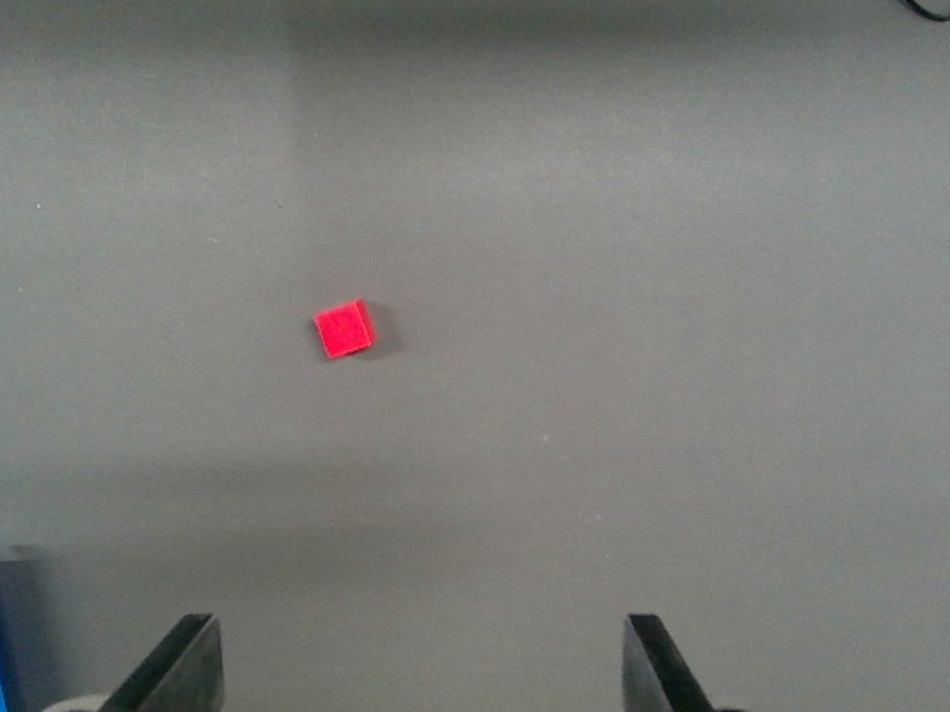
Please work out how wide the red cube is.
(A) 1.1 in
(B) 1.7 in
B
Where along the depth axis is the red cube, counting from the camera?
(A) 75.0 in
(B) 12.0 in
(C) 22.1 in
(D) 40.7 in
C
